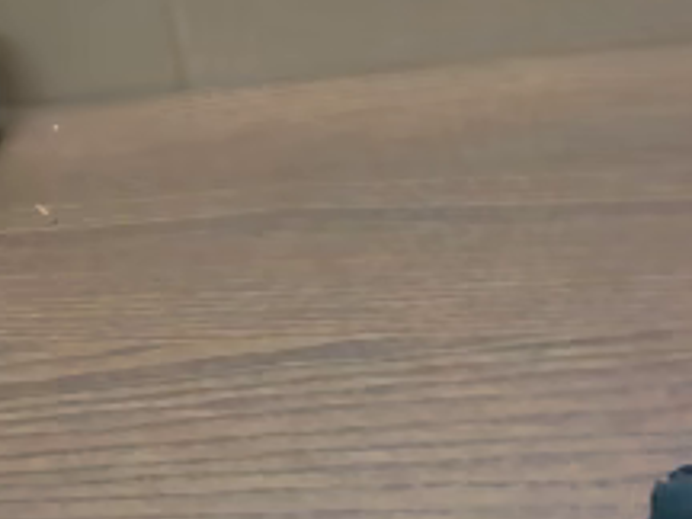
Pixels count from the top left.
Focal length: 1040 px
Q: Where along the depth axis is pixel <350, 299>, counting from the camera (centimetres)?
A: 44.5 centimetres
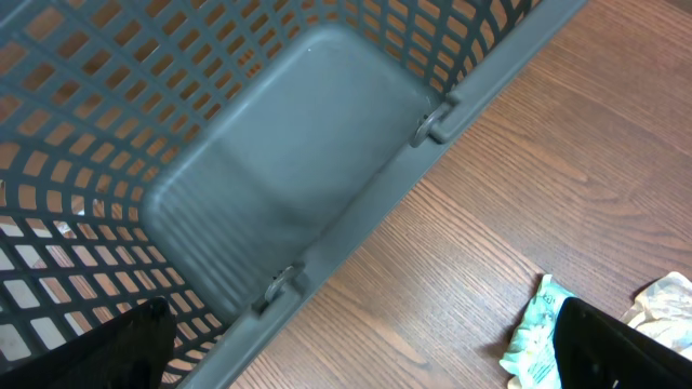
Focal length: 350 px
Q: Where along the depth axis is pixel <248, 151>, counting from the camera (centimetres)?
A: 44.2 centimetres
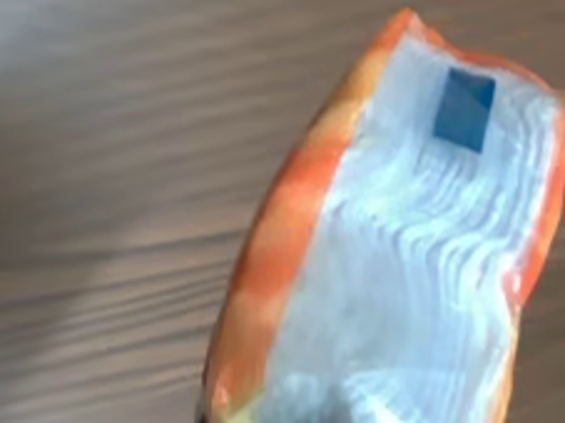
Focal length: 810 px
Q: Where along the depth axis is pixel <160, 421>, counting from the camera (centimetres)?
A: 27.8 centimetres
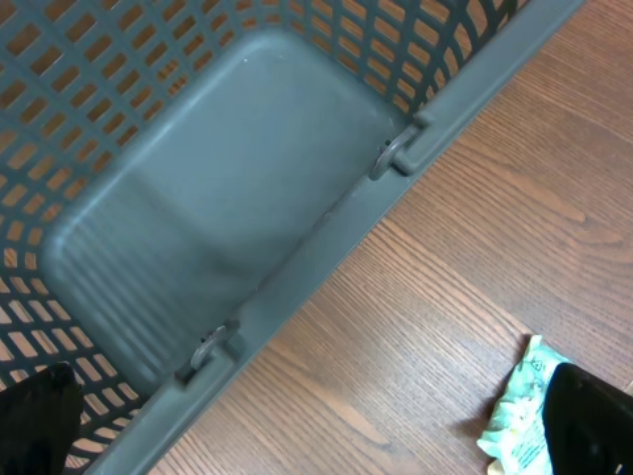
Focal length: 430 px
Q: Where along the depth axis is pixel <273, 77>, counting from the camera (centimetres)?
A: 45.0 centimetres
